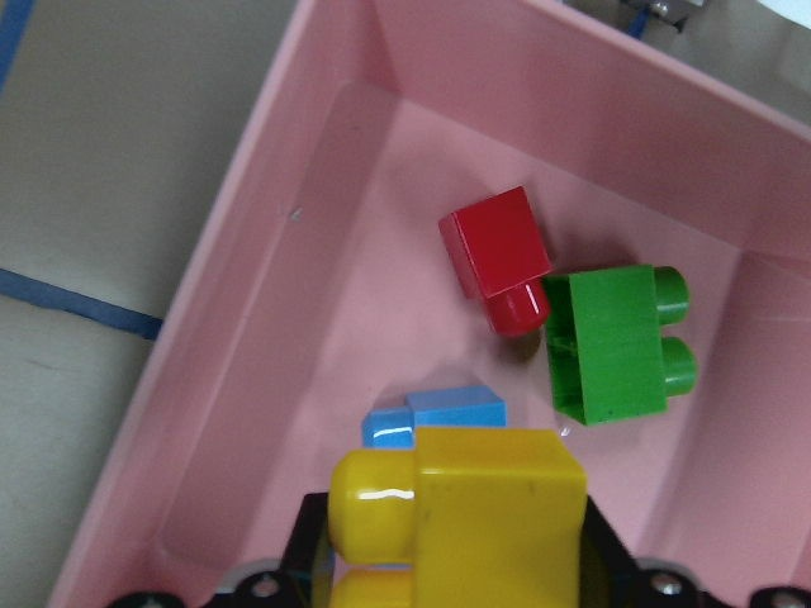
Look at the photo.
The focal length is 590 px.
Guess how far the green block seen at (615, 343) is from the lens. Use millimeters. Somewhere near 240 millimeters.
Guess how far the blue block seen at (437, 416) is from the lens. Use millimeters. Somewhere near 235 millimeters.
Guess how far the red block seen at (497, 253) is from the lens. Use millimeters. Somewhere near 234 millimeters.
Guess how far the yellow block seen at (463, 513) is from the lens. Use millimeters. Somewhere near 126 millimeters.
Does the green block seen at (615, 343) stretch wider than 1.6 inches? Yep.
